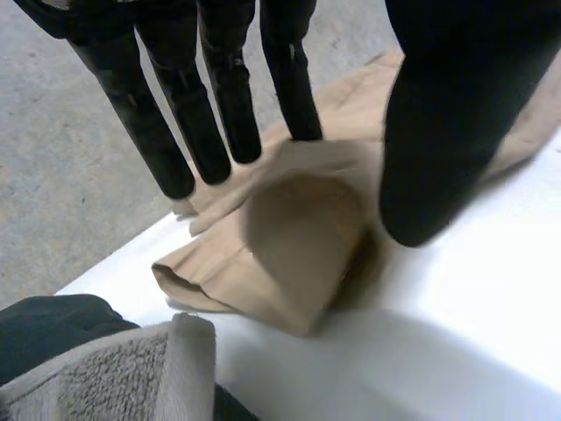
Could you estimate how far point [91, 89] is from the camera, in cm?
56.1 cm from the camera.

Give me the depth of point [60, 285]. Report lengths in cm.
Maybe 56.1 cm.

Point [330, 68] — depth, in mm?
792 mm, roughly.

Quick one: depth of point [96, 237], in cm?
I'd say 58.4 cm.

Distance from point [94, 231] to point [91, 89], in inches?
My estimate is 9.2 in.

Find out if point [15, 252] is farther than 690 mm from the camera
Nope.

